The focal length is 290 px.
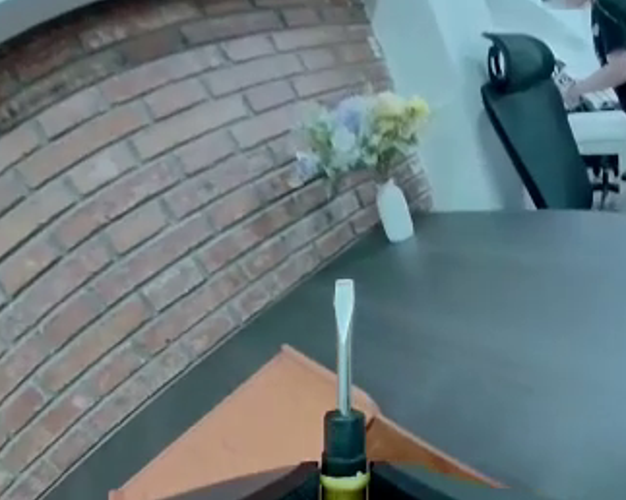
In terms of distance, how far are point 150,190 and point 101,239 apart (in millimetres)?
116

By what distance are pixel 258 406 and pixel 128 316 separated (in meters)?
0.359

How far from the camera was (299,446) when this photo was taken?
0.185 metres

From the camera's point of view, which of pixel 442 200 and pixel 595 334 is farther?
pixel 442 200

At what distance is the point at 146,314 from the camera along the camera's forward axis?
487 mm

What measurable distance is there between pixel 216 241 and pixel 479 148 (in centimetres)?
71.0

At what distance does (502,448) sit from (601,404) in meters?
0.100

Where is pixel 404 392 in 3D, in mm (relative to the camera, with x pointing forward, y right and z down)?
(272, 96, 147)

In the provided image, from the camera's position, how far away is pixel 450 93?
2.412ft

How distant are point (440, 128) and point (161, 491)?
38.35 inches

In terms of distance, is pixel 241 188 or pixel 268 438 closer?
pixel 268 438

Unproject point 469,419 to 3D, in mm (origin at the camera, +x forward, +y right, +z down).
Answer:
(209, 142, 147)

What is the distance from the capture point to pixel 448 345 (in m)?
0.303

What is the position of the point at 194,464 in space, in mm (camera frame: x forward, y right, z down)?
(205, -111, 182)

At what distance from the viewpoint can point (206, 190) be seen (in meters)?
0.555

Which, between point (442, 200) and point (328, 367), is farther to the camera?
point (442, 200)

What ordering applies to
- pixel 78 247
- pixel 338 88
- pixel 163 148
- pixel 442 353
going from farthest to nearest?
pixel 338 88
pixel 163 148
pixel 78 247
pixel 442 353

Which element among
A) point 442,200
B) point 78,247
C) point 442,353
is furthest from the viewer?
point 442,200

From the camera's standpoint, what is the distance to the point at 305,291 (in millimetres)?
604

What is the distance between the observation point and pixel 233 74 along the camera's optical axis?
1.904 ft

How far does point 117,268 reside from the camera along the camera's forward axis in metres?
0.464

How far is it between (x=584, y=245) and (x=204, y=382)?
2.159 feet

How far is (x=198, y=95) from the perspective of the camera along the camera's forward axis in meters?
0.544
